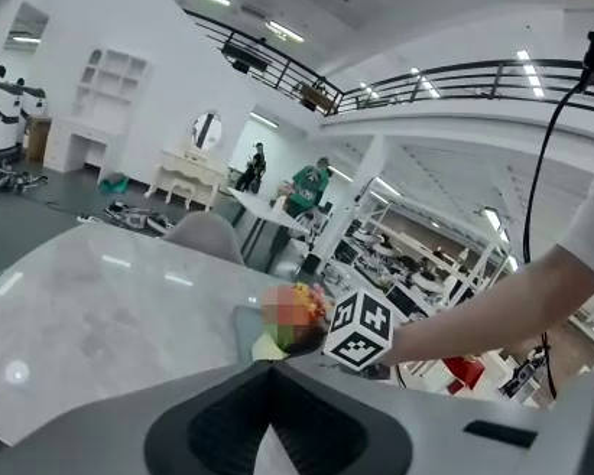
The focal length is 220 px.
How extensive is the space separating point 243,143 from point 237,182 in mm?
1055

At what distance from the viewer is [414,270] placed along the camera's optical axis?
7.667ft

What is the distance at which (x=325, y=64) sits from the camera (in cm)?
634.4

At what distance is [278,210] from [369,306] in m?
1.85

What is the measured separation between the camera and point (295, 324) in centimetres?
36.7

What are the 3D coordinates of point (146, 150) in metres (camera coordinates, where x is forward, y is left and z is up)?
(2.815, 2.285, 1.403)

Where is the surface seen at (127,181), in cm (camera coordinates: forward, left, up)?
(276.2, 258.9, 93.3)

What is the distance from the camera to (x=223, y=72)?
281.0 centimetres

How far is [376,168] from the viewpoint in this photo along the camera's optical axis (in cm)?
315.5

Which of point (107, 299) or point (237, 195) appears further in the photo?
point (237, 195)

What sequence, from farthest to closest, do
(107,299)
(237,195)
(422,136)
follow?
(422,136), (237,195), (107,299)

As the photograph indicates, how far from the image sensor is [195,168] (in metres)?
2.92

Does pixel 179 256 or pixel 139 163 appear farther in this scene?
pixel 139 163

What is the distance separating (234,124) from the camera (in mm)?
3219

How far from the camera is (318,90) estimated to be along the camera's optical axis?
5.01m

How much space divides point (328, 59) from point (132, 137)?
21.274ft

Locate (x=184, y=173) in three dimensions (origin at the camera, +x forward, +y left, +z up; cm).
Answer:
(288.6, 162.4, 96.1)

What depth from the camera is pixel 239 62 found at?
4380mm

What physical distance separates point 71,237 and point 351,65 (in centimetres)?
743.8

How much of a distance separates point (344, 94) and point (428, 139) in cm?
341.2

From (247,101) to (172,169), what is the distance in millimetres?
1612

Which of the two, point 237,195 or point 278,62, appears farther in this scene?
point 278,62

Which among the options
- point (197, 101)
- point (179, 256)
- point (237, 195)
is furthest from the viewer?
point (197, 101)
